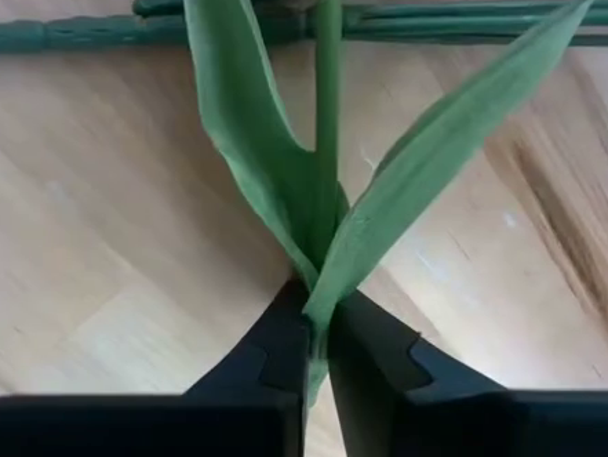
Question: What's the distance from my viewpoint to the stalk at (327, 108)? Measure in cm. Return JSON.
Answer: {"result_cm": 9}

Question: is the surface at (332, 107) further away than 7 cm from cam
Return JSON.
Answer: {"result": true}

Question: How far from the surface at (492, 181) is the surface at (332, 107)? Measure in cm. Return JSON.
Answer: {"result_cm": 4}

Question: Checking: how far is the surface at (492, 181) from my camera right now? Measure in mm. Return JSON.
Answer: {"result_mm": 102}

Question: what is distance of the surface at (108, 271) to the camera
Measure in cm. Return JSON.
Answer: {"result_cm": 10}

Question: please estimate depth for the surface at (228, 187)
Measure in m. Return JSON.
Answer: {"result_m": 0.10}

